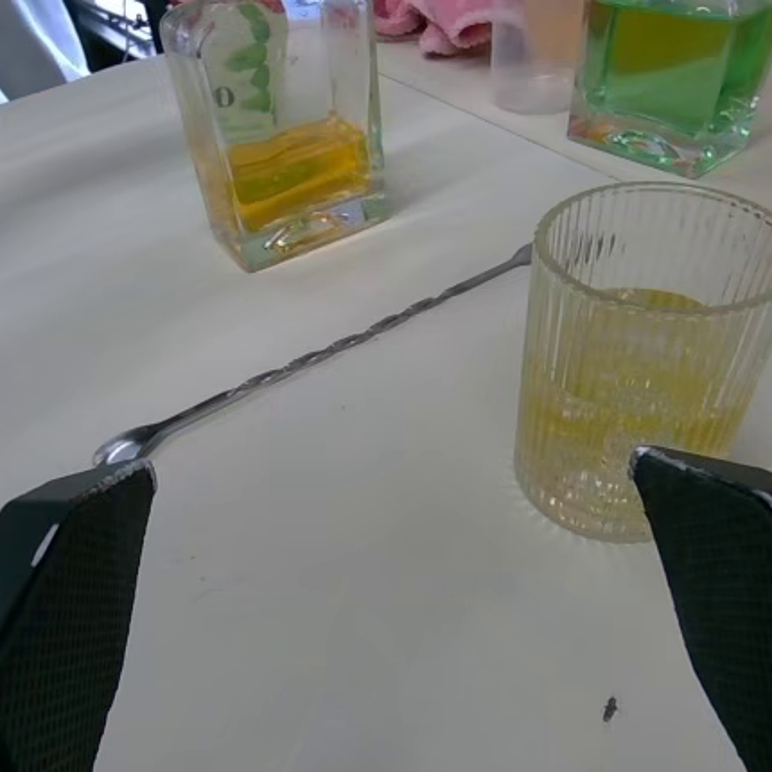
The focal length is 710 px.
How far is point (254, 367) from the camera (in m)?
0.31
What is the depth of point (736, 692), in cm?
7.9
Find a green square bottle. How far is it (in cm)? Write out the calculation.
Location: (672, 70)
Endpoints: (581, 64), (758, 92)
Apparent size = sqrt((758 - 581)**2 + (92 - 64)**2) = 179 px
True size ~ 9.7 cm
Distance = focal length * true size / apparent size = 710 * 9.7 / 179 = 38.5 cm
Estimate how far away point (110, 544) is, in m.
0.08
